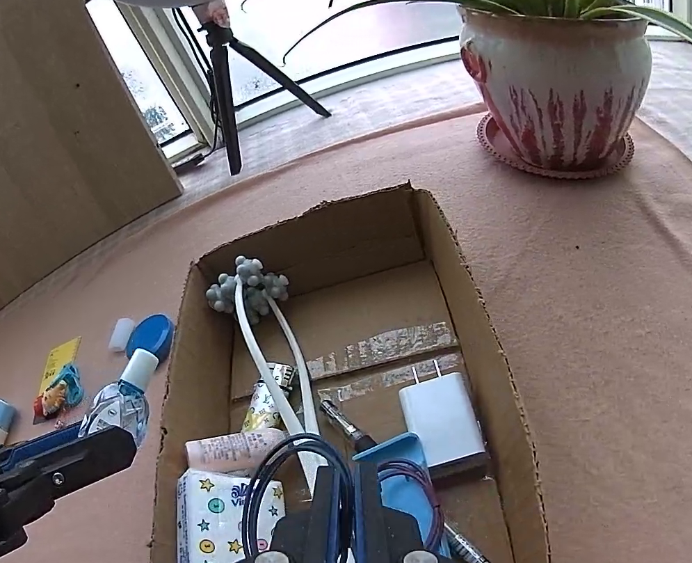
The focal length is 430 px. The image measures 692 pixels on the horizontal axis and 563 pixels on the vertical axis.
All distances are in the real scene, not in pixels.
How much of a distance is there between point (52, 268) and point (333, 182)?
0.442 m

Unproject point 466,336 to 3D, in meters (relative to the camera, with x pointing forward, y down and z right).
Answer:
(0.227, 0.029, 0.066)

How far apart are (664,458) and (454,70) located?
542 mm

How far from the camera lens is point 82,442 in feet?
0.420

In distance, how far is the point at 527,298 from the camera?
258 mm

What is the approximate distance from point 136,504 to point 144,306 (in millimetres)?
197

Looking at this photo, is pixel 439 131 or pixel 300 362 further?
pixel 439 131

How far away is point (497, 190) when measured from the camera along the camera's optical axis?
1.105ft

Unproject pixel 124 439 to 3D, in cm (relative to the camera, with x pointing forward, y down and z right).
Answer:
(14.4, 5.8, -8.7)

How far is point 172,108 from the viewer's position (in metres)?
0.578

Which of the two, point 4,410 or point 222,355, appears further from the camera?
point 4,410

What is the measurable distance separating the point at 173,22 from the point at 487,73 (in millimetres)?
417

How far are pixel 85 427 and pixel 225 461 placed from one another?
0.075 metres

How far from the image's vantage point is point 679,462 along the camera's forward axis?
0.160 meters

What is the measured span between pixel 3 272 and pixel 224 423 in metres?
0.543

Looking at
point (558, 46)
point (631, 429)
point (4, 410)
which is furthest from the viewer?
point (4, 410)

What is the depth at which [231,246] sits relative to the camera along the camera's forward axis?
28.3 cm

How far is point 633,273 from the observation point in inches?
9.70

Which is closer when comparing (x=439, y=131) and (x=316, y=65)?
(x=439, y=131)

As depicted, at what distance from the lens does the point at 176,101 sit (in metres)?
0.542

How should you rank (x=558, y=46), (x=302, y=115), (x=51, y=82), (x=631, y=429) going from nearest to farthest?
(x=631, y=429), (x=558, y=46), (x=51, y=82), (x=302, y=115)

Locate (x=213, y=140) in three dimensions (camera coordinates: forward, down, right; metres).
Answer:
(0.576, -0.209, -0.187)

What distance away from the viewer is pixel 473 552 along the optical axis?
0.154 metres
